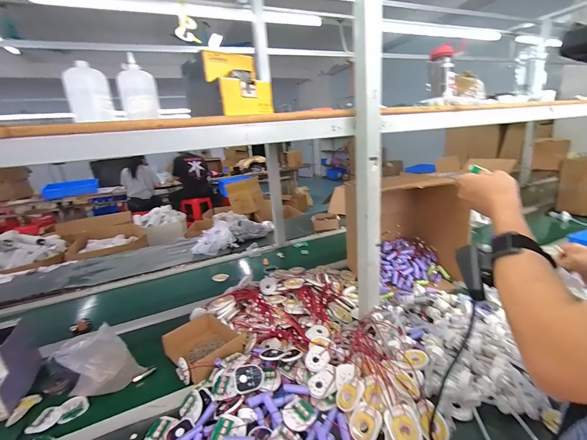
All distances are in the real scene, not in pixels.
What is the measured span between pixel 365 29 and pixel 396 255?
2.226 feet

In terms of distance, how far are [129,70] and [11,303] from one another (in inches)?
39.15

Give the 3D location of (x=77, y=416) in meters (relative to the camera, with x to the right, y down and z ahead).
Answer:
(-0.441, 0.401, 0.570)

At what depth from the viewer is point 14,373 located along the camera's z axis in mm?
757

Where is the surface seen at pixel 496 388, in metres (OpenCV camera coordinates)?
(0.352, 0.291, 0.484)

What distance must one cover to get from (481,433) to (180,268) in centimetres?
113.1

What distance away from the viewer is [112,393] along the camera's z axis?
618mm

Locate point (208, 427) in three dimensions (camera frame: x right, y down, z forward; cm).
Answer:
(-14.9, 36.5, 49.3)

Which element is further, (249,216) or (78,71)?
(249,216)

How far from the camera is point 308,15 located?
1303 mm

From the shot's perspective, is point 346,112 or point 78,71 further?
point 78,71

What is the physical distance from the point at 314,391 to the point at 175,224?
249.8 cm

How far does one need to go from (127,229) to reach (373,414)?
8.752ft

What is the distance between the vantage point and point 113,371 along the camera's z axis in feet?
1.950

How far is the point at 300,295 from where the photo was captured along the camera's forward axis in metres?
0.791

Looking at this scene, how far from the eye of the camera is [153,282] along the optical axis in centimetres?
119.4

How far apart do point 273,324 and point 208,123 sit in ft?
1.622

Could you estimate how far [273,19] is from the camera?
3.797 feet

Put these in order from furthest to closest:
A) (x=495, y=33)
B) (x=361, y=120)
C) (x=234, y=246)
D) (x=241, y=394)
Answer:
(x=495, y=33) > (x=234, y=246) > (x=361, y=120) > (x=241, y=394)

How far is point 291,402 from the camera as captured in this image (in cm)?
51.6

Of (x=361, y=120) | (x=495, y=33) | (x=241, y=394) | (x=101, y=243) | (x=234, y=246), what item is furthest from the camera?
(x=101, y=243)

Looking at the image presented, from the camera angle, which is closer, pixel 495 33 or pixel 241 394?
pixel 241 394

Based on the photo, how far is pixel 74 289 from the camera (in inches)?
44.42
